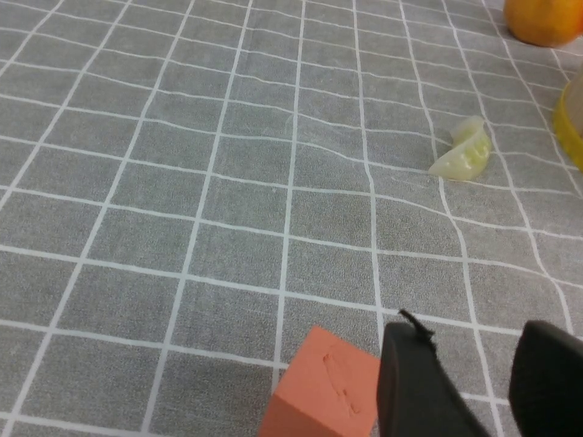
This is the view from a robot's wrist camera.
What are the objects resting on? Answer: A grey cloth with white grid lines
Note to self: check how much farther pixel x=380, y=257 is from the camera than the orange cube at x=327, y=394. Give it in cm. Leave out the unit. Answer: 11.6
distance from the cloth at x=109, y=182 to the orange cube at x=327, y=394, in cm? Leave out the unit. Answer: 17.3
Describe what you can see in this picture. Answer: A reddish-orange block sits near black gripper fingers at the bottom of the view. Further away is a small pale yellow-green piece shaped like a wedge, with a rounded orange object and something with a yellow edge partly visible at the right.
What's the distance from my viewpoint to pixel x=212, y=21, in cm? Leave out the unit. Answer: 45.6
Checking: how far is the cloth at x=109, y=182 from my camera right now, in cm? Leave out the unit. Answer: 28.9
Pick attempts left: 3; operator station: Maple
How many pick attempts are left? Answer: 3 attempts
